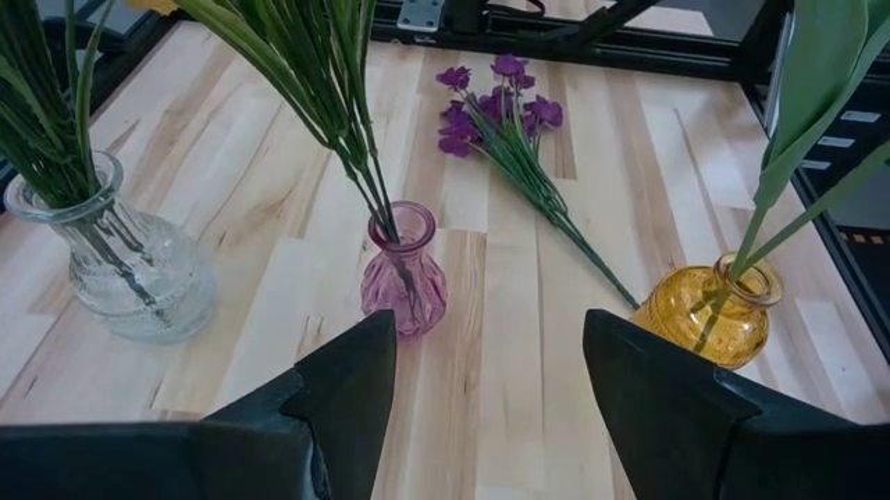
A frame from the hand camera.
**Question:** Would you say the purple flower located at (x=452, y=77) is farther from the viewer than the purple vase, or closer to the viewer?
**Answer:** Farther

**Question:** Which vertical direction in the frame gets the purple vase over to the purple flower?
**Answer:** Up

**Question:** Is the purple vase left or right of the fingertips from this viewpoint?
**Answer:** Left

